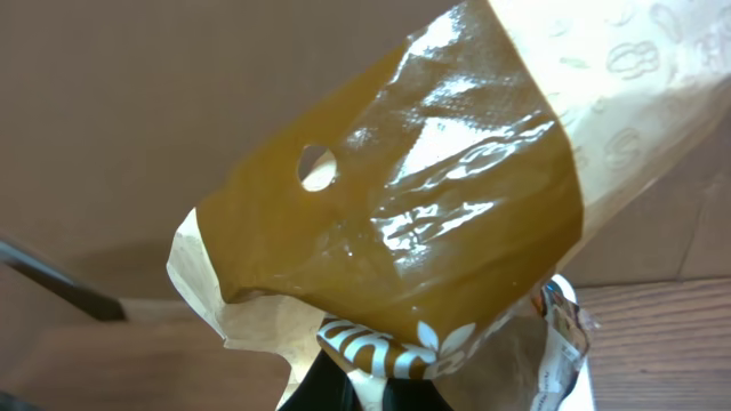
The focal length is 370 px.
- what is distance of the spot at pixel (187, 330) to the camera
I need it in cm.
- That's 50.4cm.
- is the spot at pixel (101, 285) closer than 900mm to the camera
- yes
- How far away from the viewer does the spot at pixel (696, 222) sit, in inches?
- Depth: 11.1in.
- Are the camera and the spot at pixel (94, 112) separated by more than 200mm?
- yes
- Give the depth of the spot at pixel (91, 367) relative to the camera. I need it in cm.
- It's about 52.1cm away.
